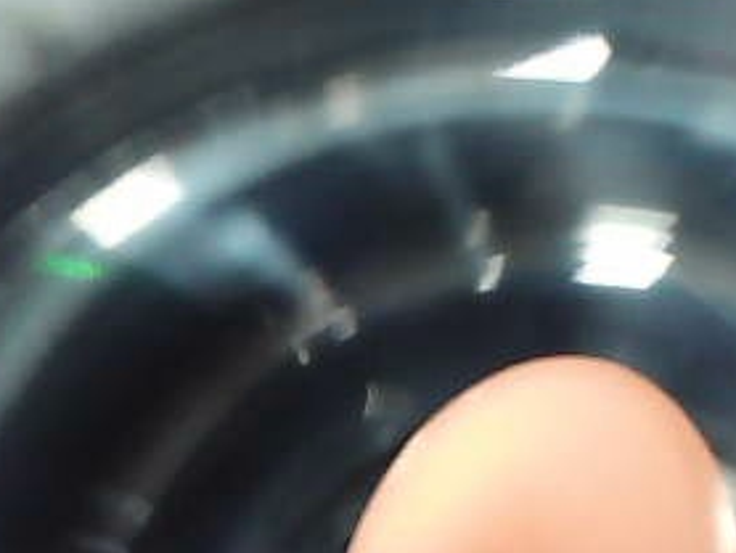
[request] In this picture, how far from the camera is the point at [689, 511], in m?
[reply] 0.113 m
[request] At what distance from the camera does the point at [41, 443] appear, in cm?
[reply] 21.1 cm
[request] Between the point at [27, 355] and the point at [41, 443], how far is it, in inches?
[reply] 0.6 in
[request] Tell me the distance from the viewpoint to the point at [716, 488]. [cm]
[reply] 11.9 cm
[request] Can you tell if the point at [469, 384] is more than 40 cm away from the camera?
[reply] nope
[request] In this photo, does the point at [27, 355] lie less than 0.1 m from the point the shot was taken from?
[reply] nope
